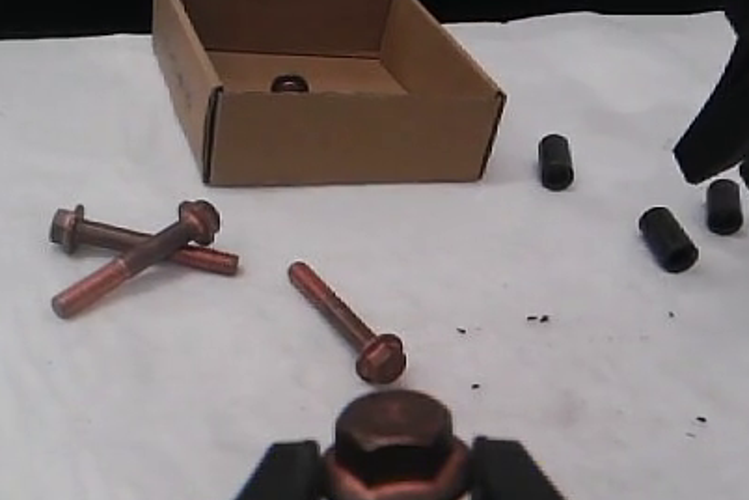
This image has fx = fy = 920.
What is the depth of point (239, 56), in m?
0.541
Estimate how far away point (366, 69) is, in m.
0.562
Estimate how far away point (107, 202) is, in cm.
39.7
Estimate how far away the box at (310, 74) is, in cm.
47.6
